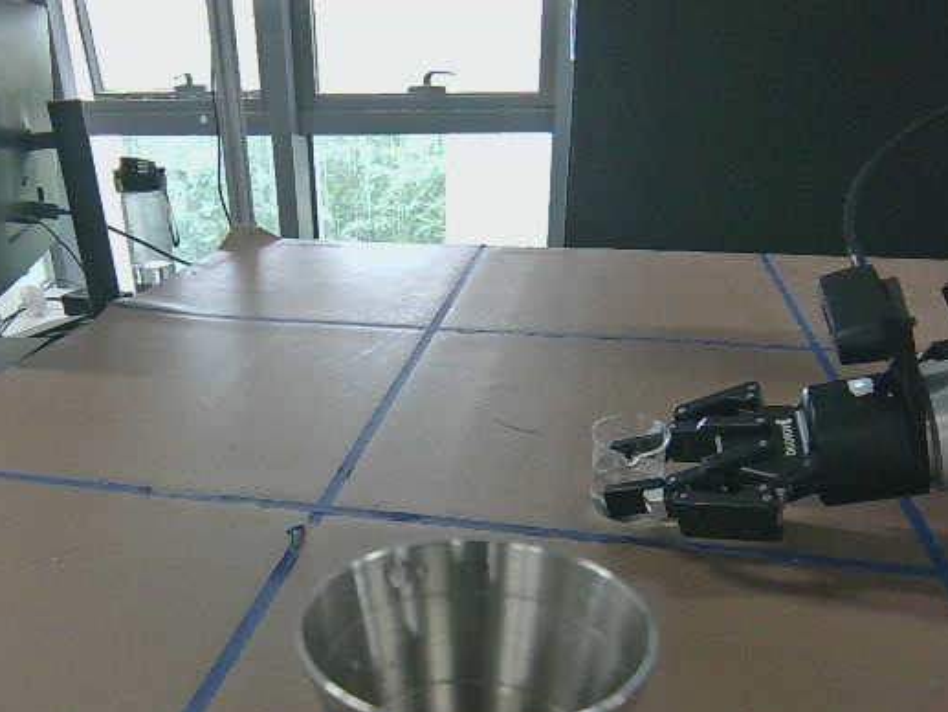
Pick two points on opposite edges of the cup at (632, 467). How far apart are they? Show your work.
True size: about 4.6 cm
Edges: (593, 467), (664, 467)
Size in the image = 664 - 593 = 71 px
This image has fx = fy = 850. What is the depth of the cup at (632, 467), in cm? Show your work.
Depth = focal length * true size / size in the image = 850 * 4.6 / 71 = 55.1 cm
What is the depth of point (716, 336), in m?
0.90
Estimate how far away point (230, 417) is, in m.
0.75
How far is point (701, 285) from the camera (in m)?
1.07
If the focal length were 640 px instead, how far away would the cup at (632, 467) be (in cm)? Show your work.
Depth = focal length * true size / size in the image = 640 * 4.6 / 71 = 41.5 cm
